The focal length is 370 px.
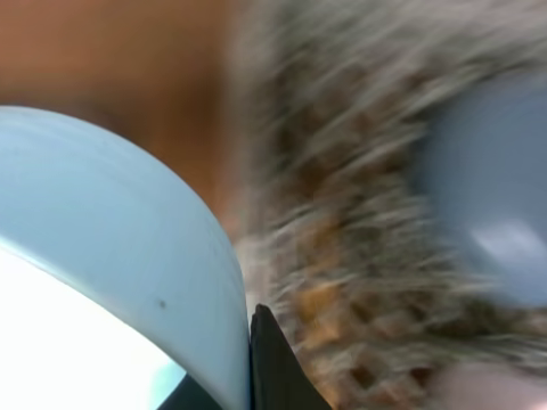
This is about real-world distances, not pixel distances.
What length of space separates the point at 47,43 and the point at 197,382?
38.7 centimetres

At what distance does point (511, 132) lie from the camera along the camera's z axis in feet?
1.047

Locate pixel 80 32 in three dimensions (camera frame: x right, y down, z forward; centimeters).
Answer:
(-18.9, -16.9, 34.2)

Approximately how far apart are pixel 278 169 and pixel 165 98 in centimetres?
13.0

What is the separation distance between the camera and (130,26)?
1.166 ft

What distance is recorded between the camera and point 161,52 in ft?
1.177

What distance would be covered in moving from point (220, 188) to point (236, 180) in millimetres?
17

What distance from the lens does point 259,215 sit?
35.0cm

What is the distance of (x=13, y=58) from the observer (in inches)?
12.65

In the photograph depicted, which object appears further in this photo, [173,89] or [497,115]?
[173,89]

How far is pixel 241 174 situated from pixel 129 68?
151 mm

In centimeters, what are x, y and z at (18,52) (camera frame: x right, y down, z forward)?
(-24.0, -14.4, 32.3)

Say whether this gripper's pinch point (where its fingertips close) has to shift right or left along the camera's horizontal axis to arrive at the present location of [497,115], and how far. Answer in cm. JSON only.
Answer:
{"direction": "right", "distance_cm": 19.4}

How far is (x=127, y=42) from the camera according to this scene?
0.352 metres

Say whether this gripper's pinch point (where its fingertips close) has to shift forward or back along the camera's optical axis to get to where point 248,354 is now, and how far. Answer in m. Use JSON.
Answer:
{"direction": "back", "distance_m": 0.022}

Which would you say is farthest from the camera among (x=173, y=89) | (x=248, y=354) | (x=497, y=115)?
(x=173, y=89)

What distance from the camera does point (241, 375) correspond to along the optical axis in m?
0.065

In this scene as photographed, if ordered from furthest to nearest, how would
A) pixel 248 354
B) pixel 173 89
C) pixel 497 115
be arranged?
pixel 173 89
pixel 497 115
pixel 248 354

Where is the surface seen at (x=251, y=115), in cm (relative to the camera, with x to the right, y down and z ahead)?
(-2.3, -8.8, 36.4)

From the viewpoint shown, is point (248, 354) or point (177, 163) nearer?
point (248, 354)

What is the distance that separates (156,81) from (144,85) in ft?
0.043

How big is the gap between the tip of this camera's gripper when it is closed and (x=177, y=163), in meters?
0.271

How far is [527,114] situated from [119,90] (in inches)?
14.07

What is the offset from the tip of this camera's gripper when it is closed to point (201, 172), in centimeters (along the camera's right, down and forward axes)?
(-5.9, -6.5, 25.2)

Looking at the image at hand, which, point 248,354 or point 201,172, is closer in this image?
point 248,354

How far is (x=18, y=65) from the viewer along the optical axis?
0.321 meters

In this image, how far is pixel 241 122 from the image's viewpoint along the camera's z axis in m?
0.363
